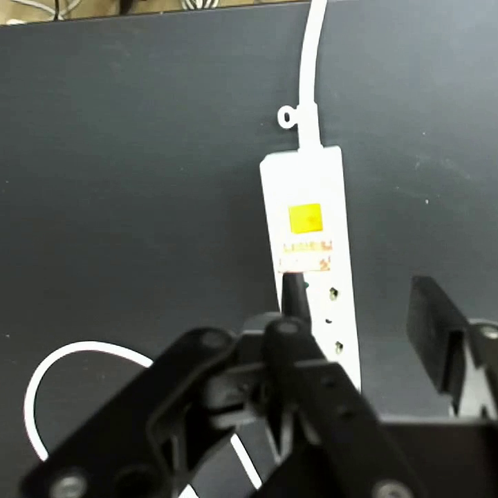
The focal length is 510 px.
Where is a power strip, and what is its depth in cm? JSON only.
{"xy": [303, 177], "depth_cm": 31.5}
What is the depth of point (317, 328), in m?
0.349
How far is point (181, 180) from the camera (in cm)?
37.0
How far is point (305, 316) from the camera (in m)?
0.143
